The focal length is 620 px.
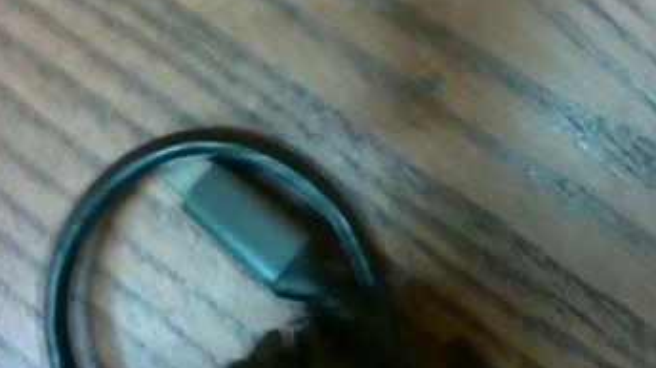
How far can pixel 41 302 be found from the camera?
115 millimetres

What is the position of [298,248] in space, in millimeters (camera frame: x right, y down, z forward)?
(-5, 10, 103)

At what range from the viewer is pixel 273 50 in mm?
103

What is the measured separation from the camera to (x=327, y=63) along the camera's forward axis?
0.102 m

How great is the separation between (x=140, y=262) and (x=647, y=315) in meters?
0.085

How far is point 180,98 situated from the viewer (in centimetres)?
10.6

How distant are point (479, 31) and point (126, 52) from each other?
60 millimetres

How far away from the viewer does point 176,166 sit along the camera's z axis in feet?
0.354

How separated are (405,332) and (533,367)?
0.071ft

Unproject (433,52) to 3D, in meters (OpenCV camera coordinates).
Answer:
(0.017, -0.022, 0.099)

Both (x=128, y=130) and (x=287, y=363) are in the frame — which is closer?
(x=287, y=363)

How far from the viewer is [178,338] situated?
11.1 cm

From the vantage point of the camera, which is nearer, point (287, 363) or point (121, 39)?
point (287, 363)

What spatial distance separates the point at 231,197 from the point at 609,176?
0.203ft

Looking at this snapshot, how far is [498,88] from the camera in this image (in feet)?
0.320

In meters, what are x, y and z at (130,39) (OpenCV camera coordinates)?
(-0.033, -0.025, 0.107)

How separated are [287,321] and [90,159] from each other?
4.4 cm

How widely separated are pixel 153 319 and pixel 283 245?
2.8cm

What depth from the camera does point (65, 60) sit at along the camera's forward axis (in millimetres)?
109

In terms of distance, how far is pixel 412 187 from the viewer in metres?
0.102
